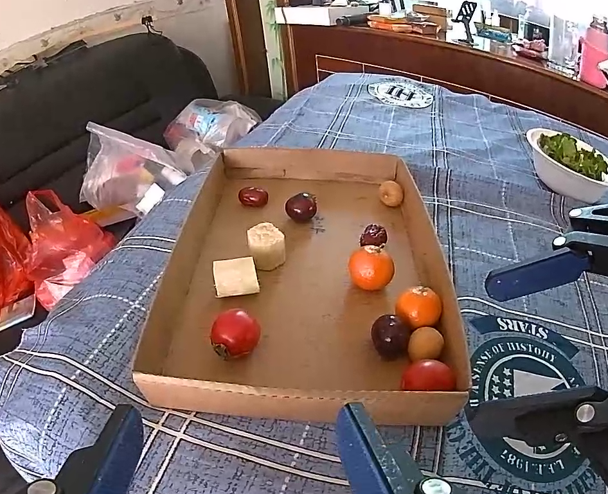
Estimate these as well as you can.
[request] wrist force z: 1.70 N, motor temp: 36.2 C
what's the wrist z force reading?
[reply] The wrist z force reads 1.70 N.
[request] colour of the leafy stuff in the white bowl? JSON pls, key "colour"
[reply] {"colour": "green"}
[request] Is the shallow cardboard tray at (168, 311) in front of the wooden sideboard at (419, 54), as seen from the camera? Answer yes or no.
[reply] Yes
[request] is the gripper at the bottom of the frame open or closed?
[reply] It's open, with the fingers well apart.
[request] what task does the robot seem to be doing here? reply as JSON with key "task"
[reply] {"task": "picking or sorting food items in a cardboard box"}
